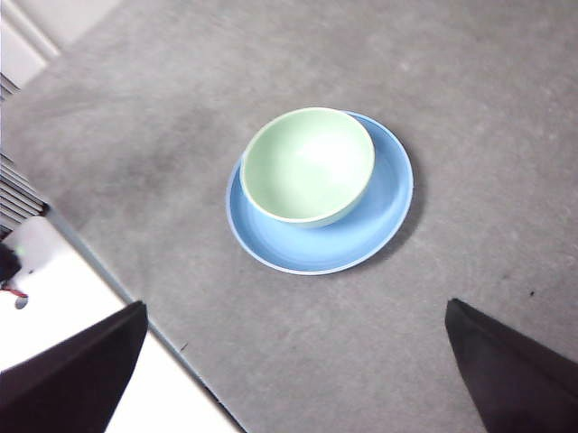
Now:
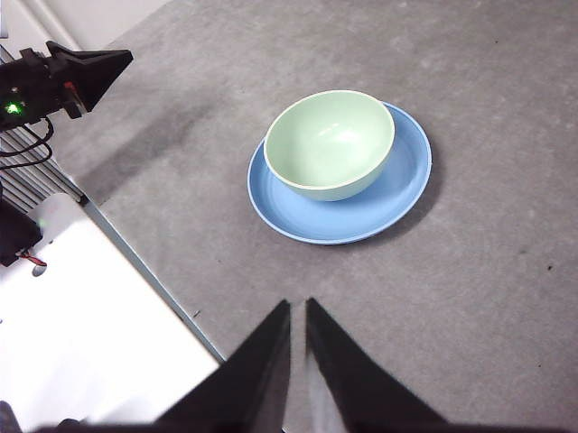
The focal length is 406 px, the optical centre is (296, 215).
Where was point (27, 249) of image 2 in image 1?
[7, 281]
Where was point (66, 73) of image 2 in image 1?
moved
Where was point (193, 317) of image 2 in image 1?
[181, 350]
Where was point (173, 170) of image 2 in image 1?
[151, 190]
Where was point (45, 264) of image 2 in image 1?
[27, 296]
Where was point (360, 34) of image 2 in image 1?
[337, 31]
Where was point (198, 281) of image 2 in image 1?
[183, 313]
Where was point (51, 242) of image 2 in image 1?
[31, 271]
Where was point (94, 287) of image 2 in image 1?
[79, 321]
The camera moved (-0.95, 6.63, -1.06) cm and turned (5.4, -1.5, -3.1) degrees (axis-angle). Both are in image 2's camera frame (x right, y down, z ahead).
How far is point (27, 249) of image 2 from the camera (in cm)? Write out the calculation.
Match in image 1: (7, 281)
Lens distortion: small
Without the rotation = (7, 281) rotated by (-5.4, 1.5, 3.1) degrees = (14, 304)
Disparity in y = 304 - 249 = 55 px
Pixels from centre = 304 - 215 = 89 px
Depth = (focal length · move down - pixels from centre · move ahead) / disparity = (406 · 6.63 - 89 · (-1.06)) / 55 = (2691.78 - (-94.34)) / 55 = 2786.12 / 55 = 50.7 cm
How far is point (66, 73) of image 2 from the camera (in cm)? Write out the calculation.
Match in image 1: it moved, so can't triangulate
Estimated depth ≈ 43.3 cm
